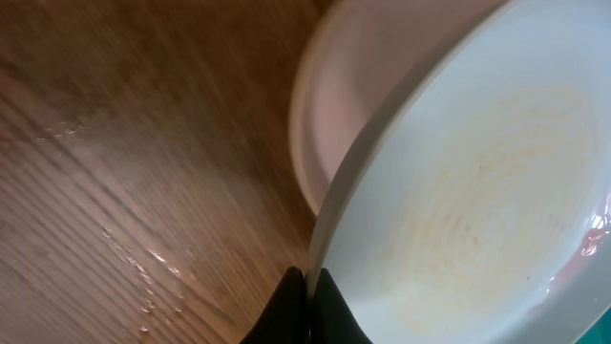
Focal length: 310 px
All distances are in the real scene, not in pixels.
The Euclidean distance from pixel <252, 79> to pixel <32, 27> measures 101mm.
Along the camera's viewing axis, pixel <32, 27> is 141mm out.
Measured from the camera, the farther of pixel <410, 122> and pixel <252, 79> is pixel <252, 79>.
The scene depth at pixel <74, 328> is 198mm.
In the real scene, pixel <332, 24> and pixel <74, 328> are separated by 244mm, point to point.
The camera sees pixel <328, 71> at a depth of 170mm.
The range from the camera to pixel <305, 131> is 179mm.
